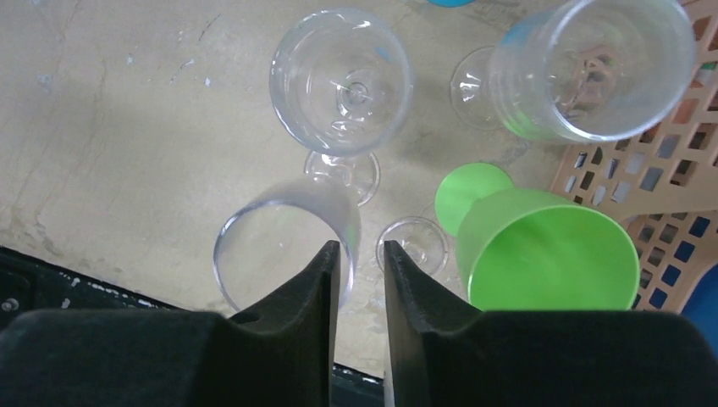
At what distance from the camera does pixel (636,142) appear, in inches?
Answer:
9.5 in
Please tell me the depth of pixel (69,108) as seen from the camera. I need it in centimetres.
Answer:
33.5 cm
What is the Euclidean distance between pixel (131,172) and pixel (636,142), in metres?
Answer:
0.417 m
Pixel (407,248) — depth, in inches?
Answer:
13.9 in
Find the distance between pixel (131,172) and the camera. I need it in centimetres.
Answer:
34.8 cm
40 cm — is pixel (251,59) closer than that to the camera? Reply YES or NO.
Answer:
YES
